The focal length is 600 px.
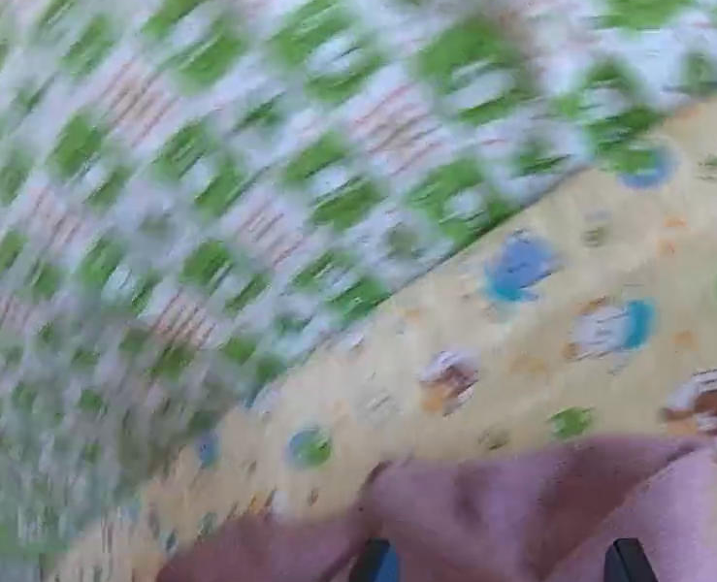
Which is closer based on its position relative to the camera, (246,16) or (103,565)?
(246,16)

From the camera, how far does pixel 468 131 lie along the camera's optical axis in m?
0.247

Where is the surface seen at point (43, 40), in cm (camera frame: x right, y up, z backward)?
(-15.3, 12.2, -23.6)

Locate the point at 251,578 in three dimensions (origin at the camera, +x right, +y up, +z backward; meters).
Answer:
(-0.060, -0.141, -0.276)

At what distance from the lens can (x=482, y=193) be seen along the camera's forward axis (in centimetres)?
26.6

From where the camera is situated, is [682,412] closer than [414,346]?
Yes

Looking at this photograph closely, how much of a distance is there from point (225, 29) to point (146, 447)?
30.6 centimetres

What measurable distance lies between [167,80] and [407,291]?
0.505 ft

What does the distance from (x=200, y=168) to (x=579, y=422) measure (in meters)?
0.198

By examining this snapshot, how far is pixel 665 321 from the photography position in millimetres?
182

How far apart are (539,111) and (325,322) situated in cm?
16.0

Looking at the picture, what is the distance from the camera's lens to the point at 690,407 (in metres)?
0.159

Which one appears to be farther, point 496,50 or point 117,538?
point 117,538

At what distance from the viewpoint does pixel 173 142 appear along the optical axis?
262 mm

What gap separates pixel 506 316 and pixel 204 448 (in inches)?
9.08

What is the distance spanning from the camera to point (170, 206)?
0.928ft

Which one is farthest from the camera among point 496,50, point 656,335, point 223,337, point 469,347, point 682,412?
point 223,337

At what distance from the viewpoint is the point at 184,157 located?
267 millimetres

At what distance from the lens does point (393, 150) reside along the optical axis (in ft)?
0.847

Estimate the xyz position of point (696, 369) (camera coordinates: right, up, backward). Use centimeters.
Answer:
(10.4, -2.2, -16.4)

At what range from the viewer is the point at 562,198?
24.4 centimetres

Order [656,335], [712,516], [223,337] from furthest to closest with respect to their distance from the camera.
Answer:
1. [223,337]
2. [656,335]
3. [712,516]

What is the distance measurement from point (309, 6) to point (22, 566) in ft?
2.377
